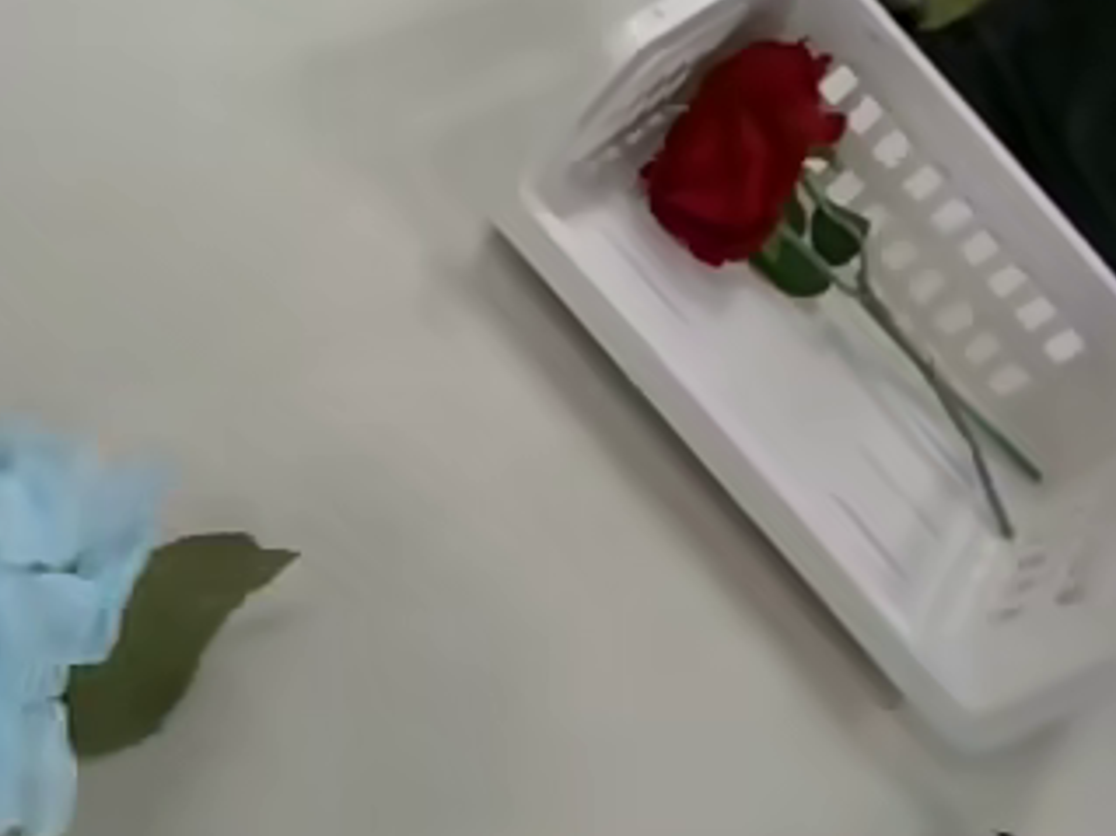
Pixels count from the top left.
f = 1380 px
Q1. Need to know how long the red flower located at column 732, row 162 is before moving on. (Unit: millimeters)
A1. 118 millimeters.

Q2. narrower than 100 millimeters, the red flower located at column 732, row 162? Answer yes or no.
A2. Yes.

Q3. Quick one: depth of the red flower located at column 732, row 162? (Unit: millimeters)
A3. 707 millimeters.

